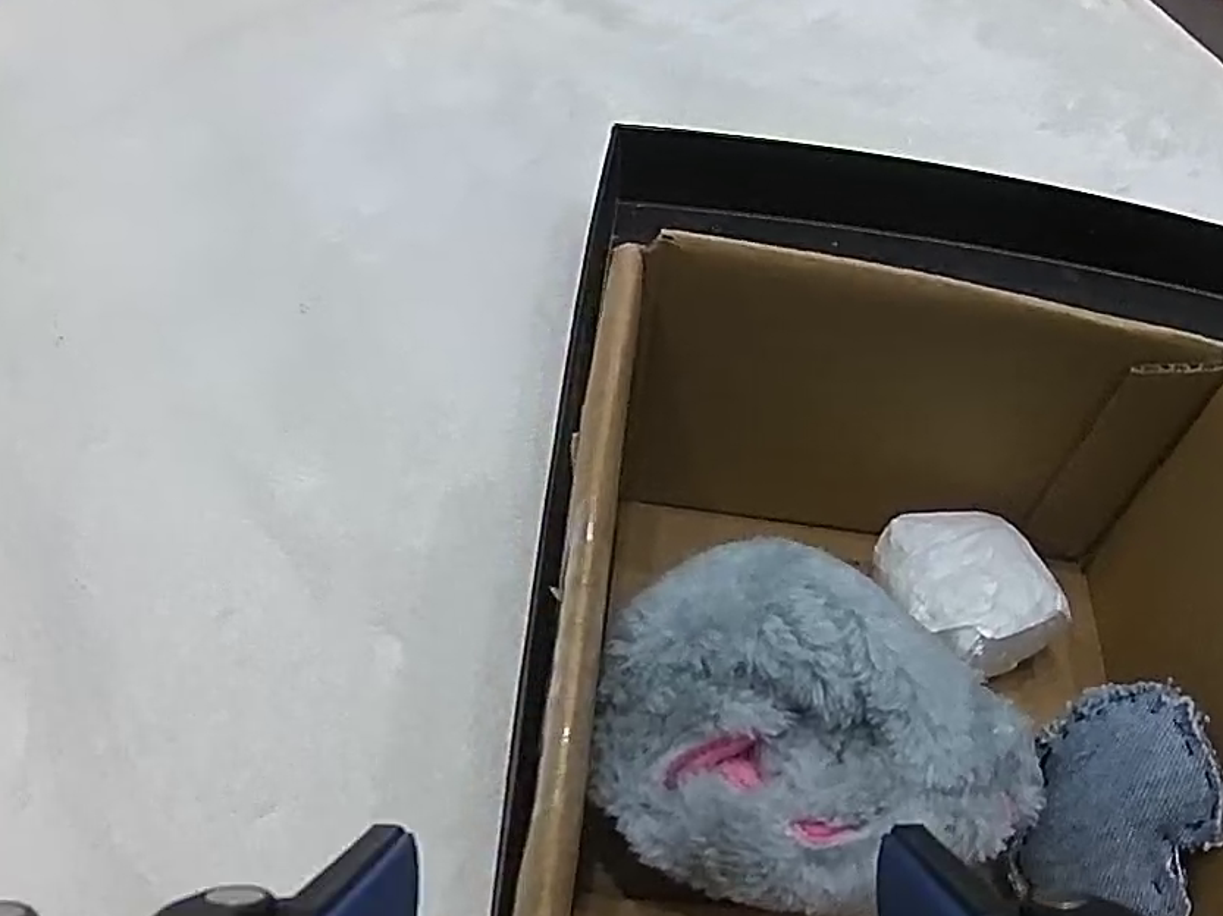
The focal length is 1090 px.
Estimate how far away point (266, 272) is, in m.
0.366
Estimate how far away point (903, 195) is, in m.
0.372
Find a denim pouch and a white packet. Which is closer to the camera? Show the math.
Denim pouch: at (1129, 797), depth ~ 22.2 cm
White packet: at (975, 584), depth ~ 26.3 cm
Comparison: 22.2 < 26.3
Answer: denim pouch
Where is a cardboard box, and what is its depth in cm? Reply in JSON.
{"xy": [608, 430], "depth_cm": 20.2}
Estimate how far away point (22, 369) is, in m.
0.338
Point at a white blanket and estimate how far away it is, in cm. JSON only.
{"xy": [153, 342], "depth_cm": 34.6}
